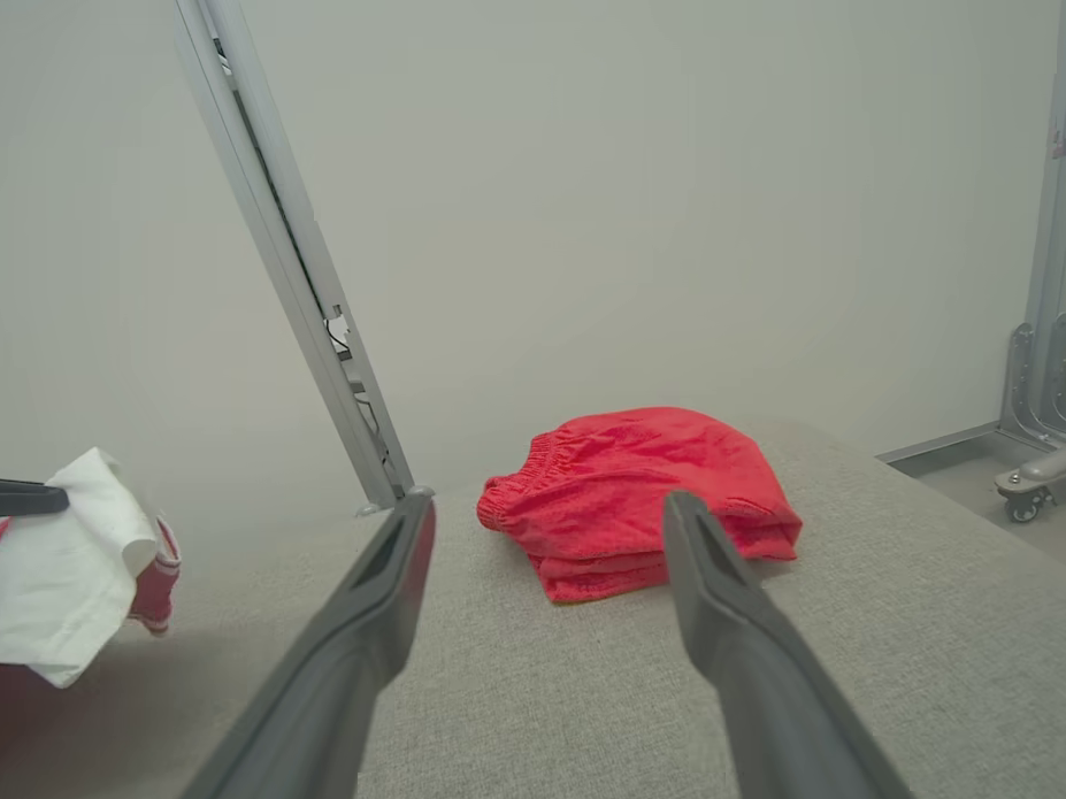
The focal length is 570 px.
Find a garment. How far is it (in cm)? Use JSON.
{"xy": [574, 507], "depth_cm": 30.5}
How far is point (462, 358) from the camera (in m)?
0.74
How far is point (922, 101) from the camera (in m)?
0.71
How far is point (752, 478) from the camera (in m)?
0.31
